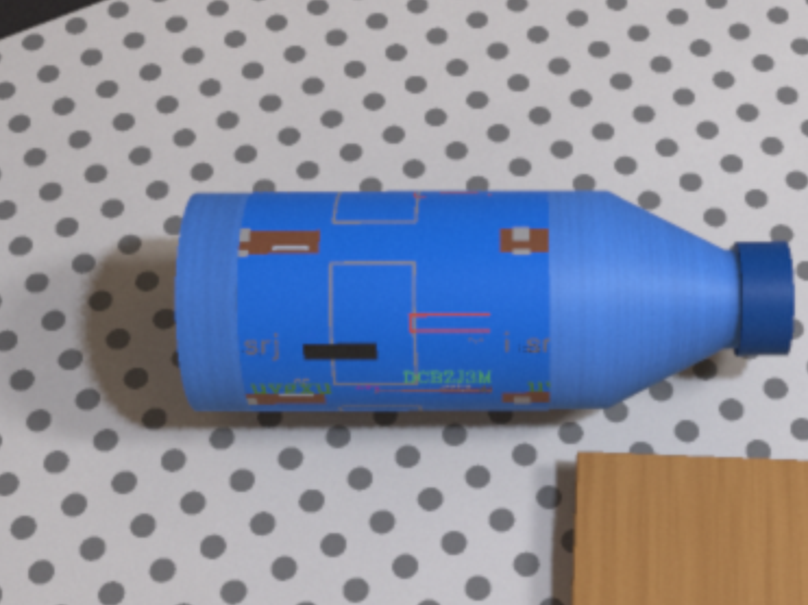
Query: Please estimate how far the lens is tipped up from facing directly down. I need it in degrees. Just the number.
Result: 31
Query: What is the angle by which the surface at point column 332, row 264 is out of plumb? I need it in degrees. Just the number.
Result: 78
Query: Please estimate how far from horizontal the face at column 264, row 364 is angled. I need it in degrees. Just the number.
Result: 64
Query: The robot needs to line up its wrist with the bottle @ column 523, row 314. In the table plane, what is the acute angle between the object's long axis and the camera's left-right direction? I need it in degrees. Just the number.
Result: 2
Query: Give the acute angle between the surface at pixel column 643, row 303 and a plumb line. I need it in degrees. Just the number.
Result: 48
